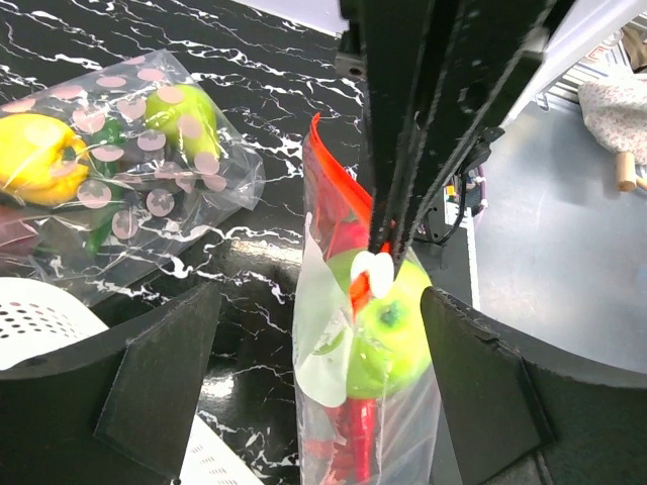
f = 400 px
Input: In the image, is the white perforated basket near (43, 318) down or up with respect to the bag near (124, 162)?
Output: Down.
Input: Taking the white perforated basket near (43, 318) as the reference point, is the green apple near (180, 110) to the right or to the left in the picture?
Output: Right.
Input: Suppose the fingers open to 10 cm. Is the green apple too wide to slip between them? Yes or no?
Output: No.
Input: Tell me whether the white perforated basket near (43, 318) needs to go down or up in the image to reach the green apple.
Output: Up.
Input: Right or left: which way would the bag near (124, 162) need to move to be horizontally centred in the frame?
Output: Right.
